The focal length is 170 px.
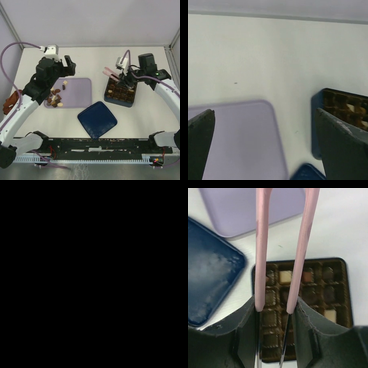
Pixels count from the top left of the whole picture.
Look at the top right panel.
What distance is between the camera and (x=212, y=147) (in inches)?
15.18

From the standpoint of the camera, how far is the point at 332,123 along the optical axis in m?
0.112

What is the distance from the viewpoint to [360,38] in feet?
2.355

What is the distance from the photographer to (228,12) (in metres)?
0.566

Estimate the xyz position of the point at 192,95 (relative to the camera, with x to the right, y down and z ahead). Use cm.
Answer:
(-21.2, 1.4, 41.8)

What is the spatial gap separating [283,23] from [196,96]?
39.2cm

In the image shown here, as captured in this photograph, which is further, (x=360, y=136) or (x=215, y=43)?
(x=215, y=43)

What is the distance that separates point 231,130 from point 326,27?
1.723 ft

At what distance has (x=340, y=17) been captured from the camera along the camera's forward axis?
73.7 cm

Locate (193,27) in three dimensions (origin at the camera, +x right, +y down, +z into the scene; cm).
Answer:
(-25.1, -18.6, 49.6)

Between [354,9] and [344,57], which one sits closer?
[344,57]

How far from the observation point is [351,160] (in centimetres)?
8.8

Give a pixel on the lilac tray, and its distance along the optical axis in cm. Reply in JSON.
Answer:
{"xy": [234, 133], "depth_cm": 41.3}

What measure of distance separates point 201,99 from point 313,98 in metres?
0.302

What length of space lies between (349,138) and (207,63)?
0.450 m

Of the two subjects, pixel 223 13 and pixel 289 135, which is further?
pixel 223 13

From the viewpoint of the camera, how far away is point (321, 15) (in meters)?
0.697

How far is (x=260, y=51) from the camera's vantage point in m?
0.536
